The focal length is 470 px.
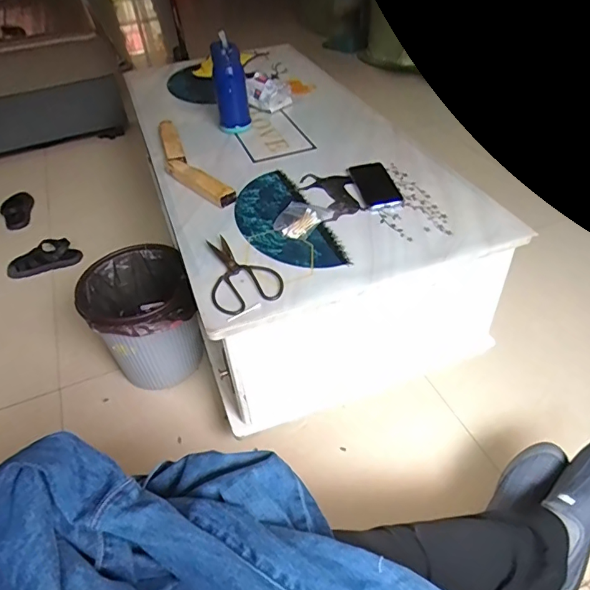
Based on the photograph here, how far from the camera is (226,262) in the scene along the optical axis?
0.828m

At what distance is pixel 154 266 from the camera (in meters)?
1.126

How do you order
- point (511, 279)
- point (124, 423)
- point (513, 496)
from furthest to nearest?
point (511, 279) → point (124, 423) → point (513, 496)

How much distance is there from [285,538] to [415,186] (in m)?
0.782

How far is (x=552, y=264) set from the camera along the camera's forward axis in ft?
4.393

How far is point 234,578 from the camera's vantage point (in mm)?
360

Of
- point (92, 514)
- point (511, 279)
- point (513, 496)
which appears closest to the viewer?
point (92, 514)

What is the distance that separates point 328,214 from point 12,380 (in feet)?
3.798

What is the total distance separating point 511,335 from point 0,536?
1.104 metres

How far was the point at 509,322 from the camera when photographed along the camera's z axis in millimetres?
1178

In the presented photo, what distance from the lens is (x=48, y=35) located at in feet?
6.324

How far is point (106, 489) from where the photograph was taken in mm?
390

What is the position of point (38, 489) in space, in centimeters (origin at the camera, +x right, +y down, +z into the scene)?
(-19.8, 15.0, 36.7)

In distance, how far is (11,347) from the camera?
1.490 m

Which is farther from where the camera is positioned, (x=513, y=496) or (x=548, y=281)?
(x=548, y=281)

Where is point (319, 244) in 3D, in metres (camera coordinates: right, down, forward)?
(0.045, -0.092, 0.861)

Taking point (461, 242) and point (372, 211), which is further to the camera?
point (372, 211)

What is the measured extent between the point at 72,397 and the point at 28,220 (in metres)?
0.846

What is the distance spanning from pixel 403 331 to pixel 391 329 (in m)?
0.033

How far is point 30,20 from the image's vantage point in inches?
77.15

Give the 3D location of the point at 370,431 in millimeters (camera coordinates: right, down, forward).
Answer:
(161, 290, 1012)

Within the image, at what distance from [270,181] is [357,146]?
0.239 meters
